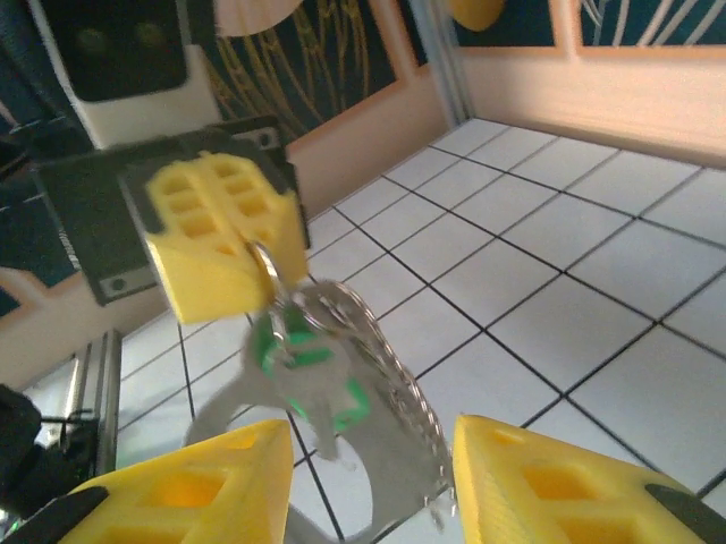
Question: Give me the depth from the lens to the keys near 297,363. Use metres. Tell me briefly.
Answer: Looks like 0.137 meters.

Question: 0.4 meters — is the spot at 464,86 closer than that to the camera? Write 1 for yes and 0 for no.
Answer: 0

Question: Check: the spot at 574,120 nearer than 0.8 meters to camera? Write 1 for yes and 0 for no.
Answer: 1

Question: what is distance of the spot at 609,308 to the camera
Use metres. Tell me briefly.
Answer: The spot at 609,308 sits about 0.387 meters away.

